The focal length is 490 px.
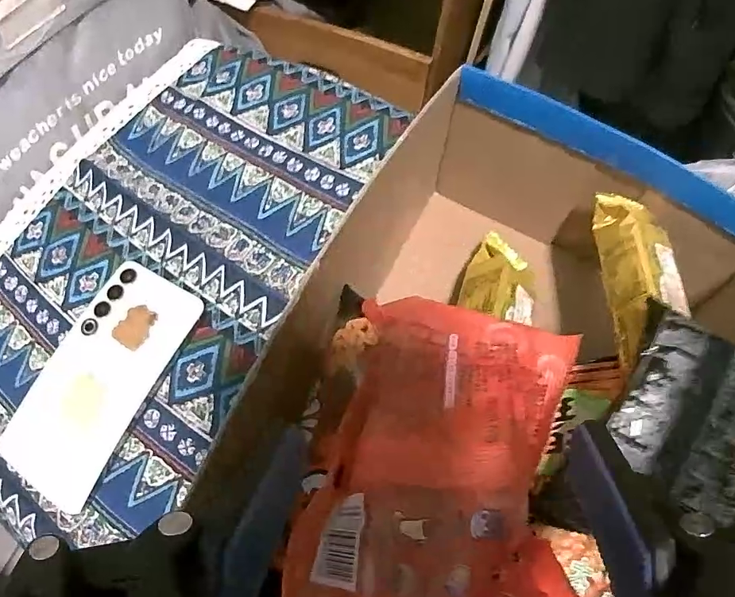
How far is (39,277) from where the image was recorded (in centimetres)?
29.5

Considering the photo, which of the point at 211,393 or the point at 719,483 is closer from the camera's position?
the point at 719,483

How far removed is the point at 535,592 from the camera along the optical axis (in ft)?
0.403

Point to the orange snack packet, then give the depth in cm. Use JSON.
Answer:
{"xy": [429, 494], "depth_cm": 14.2}

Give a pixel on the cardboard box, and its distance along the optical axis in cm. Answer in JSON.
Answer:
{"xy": [500, 208], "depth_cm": 32.2}

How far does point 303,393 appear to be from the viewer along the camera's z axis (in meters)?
0.205

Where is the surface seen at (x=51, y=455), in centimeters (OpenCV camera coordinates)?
(-19.3, 9.1, 23.7)

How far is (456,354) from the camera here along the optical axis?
0.187m

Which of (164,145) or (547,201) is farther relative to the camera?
(164,145)

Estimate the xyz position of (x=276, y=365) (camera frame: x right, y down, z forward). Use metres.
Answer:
(-0.033, 0.024, 0.173)

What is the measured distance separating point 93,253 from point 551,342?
11.96 inches

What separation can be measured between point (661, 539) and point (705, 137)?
543 mm

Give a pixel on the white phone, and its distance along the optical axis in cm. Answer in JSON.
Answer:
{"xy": [103, 391], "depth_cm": 26.2}

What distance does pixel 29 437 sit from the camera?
0.779 feet

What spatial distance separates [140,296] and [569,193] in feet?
0.930

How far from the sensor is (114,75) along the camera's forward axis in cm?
36.4

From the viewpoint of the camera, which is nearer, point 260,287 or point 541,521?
point 541,521

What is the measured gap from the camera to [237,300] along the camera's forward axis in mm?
304

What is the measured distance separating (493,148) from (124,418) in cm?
27.7

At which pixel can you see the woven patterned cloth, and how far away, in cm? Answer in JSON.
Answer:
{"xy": [183, 192], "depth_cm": 33.9}

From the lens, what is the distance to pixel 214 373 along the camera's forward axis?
0.281 m
